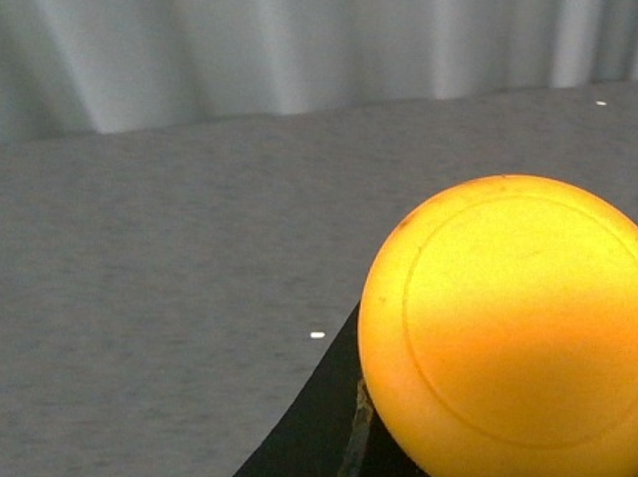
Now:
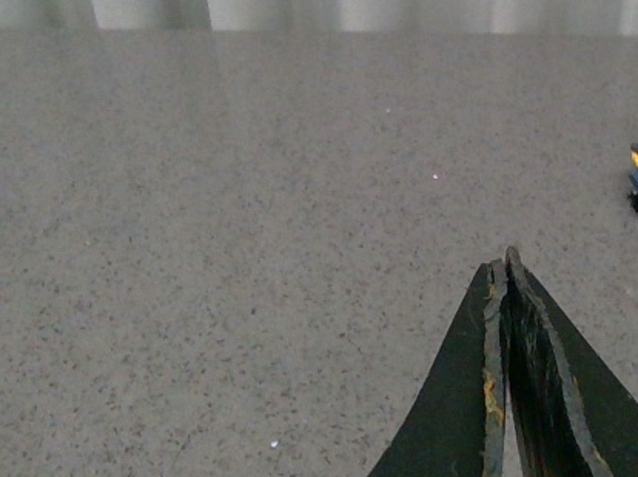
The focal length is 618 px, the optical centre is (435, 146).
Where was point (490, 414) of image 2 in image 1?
on the gripper
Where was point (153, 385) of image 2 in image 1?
out of view
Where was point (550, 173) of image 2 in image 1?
hidden
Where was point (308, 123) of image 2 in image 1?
[4, 348]
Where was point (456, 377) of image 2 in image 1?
on the gripper
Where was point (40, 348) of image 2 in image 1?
out of view
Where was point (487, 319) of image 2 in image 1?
on the gripper
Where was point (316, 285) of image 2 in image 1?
out of view
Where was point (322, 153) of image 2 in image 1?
[9, 414]
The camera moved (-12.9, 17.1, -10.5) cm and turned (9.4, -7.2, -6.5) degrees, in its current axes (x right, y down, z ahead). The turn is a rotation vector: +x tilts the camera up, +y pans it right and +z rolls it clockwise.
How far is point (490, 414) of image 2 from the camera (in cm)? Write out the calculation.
Same point in image 1: it moves with the camera, so can't triangulate
Estimated depth ≈ 6.7 cm
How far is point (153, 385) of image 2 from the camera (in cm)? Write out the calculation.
Same point in image 1: out of view, so can't triangulate
Estimated depth ≈ 26.5 cm
